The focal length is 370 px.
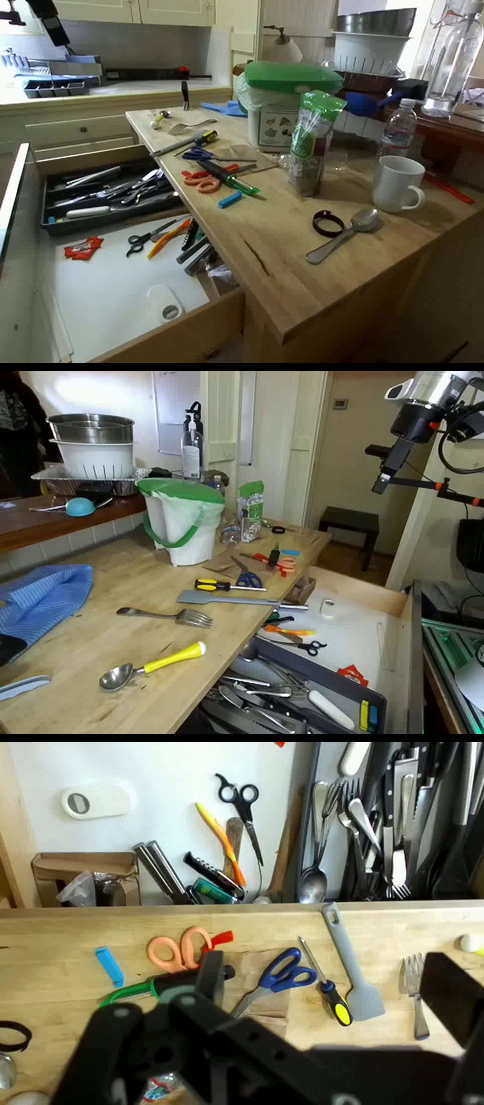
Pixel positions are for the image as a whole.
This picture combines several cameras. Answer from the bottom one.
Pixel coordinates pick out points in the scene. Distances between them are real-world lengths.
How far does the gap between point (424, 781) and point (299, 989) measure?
1.266 feet

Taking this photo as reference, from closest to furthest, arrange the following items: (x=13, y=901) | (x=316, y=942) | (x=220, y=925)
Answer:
(x=220, y=925)
(x=316, y=942)
(x=13, y=901)

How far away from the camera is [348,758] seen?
0.547 metres

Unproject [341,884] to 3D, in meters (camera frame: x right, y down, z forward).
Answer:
(0.187, -0.074, 0.690)

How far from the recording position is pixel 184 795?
57.3 centimetres

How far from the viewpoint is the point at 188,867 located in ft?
2.094

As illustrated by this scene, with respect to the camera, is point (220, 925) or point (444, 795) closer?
point (220, 925)

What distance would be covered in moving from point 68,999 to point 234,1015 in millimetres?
241

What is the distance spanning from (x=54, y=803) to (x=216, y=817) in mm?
240

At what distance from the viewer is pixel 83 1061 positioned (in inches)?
3.50

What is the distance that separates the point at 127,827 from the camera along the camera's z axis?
0.591 metres

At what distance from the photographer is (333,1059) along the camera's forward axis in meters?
0.091

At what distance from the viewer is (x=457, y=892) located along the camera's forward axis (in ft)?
2.257

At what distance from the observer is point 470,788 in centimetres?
57.4

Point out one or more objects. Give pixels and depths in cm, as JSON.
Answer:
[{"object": "serving spoon", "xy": [452, 859], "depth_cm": 65.6}, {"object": "drawer", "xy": [148, 769], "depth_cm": 54.7}, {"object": "grey spatula", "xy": [353, 968], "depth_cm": 54.6}, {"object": "black-and-yellow screwdriver", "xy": [327, 987], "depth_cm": 55.9}, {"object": "wooden counter", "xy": [62, 954], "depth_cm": 48.0}, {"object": "dark tray", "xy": [307, 812], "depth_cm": 58.9}]

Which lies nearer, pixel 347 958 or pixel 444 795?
pixel 347 958

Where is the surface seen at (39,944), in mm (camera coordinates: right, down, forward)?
(-251, 26, 467)

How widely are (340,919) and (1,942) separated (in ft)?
1.413
